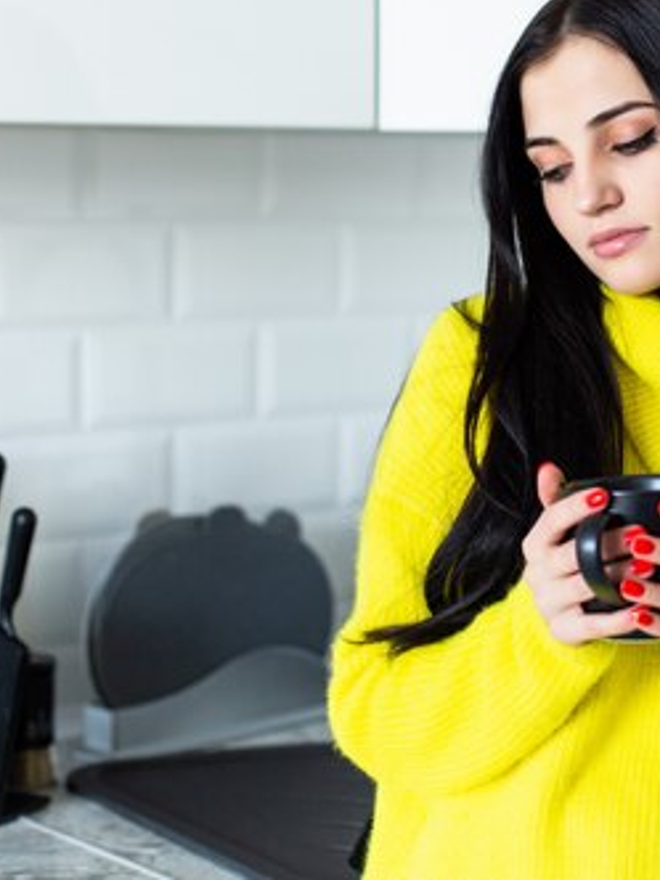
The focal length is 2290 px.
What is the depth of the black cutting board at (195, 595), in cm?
209.4
